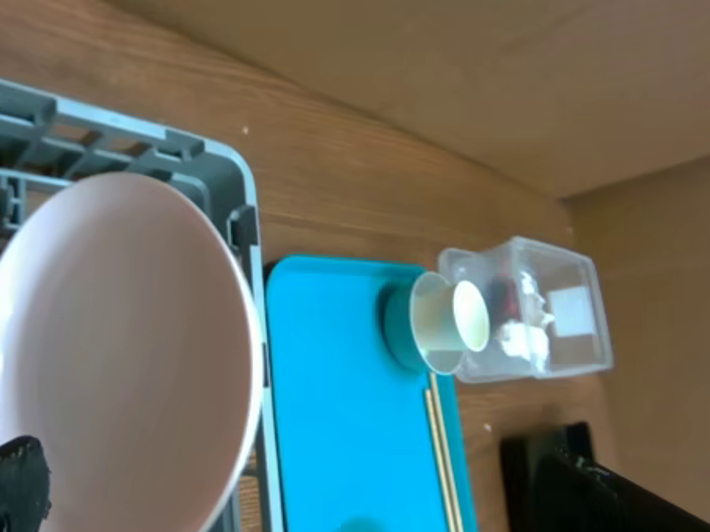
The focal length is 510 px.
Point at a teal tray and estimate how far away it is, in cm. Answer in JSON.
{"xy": [355, 448], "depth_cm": 52.4}
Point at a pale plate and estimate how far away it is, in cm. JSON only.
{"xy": [118, 353], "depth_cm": 24.6}
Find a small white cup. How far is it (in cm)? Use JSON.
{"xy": [450, 308], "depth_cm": 53.6}
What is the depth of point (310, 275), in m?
0.527
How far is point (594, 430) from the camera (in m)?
1.005
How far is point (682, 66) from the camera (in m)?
0.626
